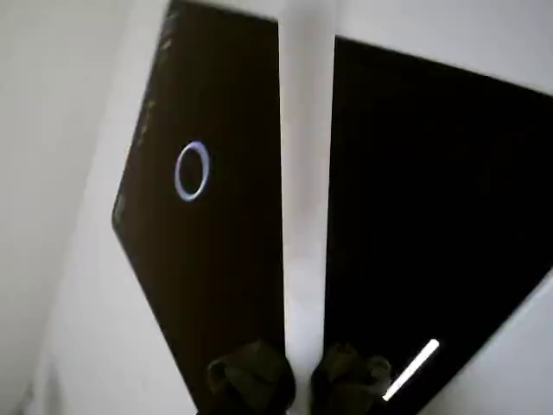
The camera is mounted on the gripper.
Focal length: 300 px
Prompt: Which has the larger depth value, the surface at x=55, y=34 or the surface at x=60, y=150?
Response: the surface at x=60, y=150

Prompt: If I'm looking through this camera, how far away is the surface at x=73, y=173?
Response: 37.3 cm

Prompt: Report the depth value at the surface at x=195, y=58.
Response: 19.5 cm

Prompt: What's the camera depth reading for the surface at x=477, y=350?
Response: 8.0 cm

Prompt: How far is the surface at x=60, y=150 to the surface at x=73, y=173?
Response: 3.0 cm

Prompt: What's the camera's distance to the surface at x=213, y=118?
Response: 17.5 cm

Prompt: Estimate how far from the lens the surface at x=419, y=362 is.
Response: 8.9 cm

